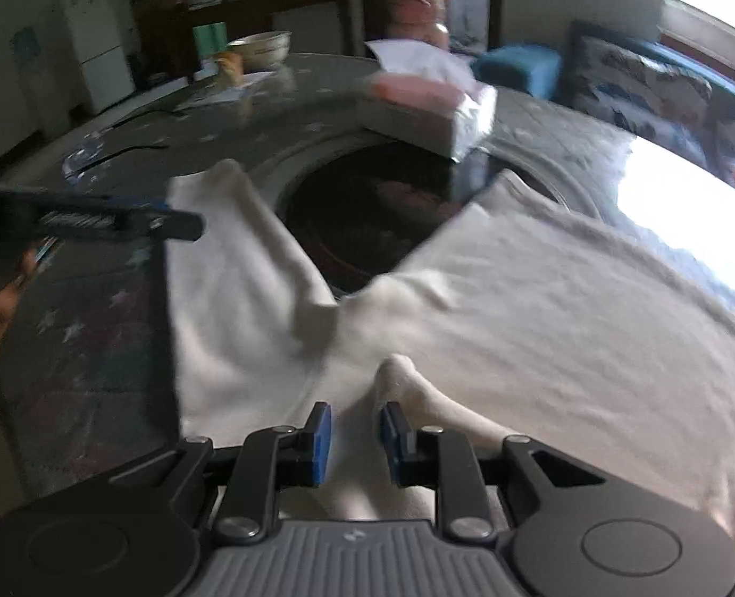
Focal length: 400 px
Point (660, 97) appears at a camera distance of 43.9 in.
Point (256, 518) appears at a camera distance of 2.2 in.
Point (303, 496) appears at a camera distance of 5.9 in.
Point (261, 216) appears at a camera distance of 11.5 in.
